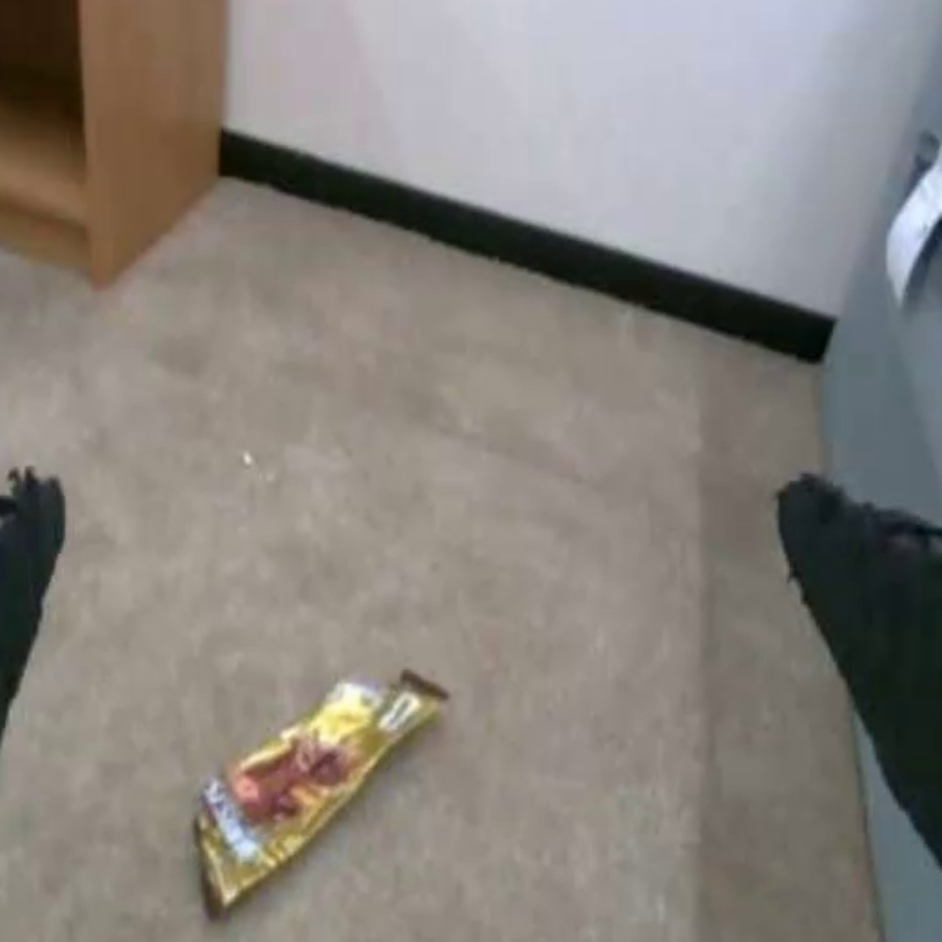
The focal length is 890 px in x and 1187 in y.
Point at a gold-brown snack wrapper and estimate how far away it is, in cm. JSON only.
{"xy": [309, 783], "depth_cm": 60.1}
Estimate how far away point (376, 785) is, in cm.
62.0
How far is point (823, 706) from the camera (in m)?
0.721
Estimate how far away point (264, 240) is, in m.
1.147
